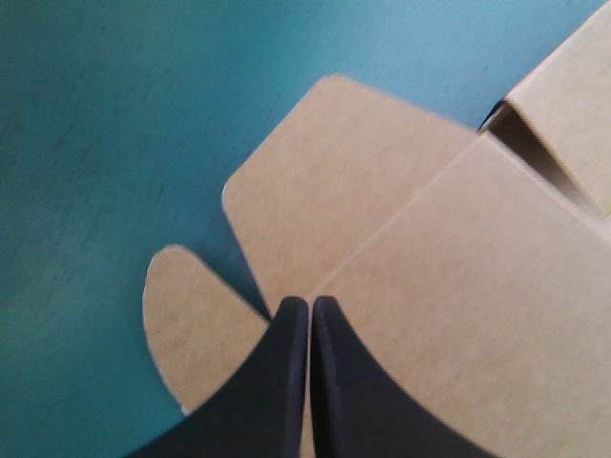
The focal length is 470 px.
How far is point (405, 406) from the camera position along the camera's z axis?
0.073 m

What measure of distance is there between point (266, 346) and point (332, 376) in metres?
0.016

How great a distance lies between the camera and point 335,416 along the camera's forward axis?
70 mm

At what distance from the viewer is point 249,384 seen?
0.079 meters

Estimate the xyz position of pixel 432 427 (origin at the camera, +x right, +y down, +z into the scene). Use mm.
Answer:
(18, 31, 67)

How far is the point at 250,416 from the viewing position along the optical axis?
0.226ft

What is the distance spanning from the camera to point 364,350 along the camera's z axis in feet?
0.301

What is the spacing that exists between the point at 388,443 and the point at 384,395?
0.014 meters

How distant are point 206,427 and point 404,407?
0.030m

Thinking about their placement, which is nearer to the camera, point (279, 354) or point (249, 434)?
point (249, 434)

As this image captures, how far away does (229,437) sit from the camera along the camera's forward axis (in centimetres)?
6.3

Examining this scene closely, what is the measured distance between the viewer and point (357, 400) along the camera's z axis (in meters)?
0.075

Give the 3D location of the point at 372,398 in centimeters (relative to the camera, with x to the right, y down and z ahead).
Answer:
(1.1, 3.0, 7.5)

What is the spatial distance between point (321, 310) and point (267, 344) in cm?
1.9

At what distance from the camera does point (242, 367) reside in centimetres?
8.5

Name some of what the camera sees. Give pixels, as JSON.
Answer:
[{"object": "raised tray wall", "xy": [564, 105]}]
